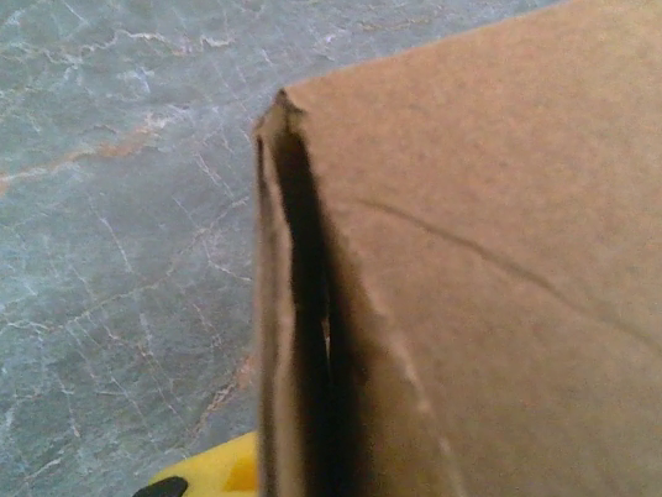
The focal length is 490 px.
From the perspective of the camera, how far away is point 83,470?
0.162 meters

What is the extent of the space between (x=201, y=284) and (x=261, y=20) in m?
0.129

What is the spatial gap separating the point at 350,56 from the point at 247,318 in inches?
5.74

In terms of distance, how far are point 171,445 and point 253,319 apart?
5.5 centimetres

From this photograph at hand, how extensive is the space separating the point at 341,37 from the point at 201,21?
0.244 feet

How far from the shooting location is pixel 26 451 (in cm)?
15.6

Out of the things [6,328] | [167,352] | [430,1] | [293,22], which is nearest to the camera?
[6,328]

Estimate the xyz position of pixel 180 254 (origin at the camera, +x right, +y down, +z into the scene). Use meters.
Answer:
(-0.058, 0.002, 0.190)

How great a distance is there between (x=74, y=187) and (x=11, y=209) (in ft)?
0.069

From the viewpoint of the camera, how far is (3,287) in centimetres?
16.0

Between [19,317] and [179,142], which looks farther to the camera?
[179,142]

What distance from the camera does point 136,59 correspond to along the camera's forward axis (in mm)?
195

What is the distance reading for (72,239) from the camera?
0.172m

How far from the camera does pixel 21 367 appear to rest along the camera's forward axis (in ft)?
0.520

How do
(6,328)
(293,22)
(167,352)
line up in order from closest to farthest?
(6,328) → (167,352) → (293,22)

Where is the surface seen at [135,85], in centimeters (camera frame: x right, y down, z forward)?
(-7.8, -6.5, 19.2)

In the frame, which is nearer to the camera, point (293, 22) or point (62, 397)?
point (62, 397)

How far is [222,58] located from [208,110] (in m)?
0.027

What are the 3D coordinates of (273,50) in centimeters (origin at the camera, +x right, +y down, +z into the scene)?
(-2.7, -9.4, 22.8)

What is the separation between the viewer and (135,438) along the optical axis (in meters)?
0.171

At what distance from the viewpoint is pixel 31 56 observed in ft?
0.575

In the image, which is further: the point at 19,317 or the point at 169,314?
the point at 169,314

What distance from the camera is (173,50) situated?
203 millimetres
